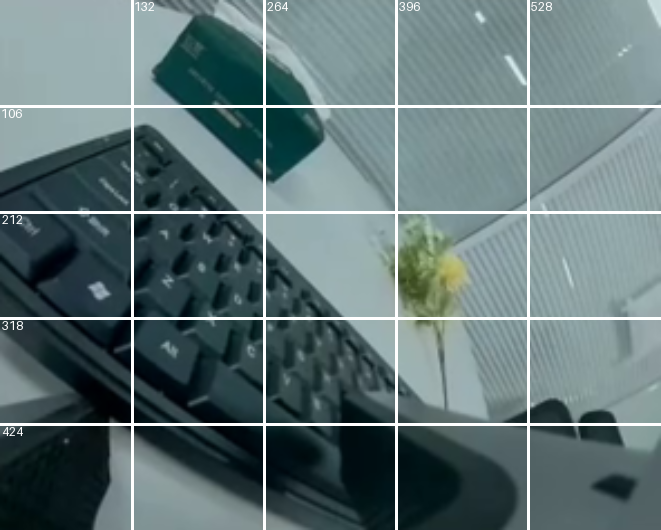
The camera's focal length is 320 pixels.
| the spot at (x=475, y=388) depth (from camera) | 679 mm |
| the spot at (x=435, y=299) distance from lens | 492 mm |
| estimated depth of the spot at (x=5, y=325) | 62 mm |
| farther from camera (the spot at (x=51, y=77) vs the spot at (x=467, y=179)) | the spot at (x=467, y=179) |
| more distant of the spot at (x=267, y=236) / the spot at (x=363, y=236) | the spot at (x=363, y=236) |
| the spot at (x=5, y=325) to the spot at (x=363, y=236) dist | 464 mm |
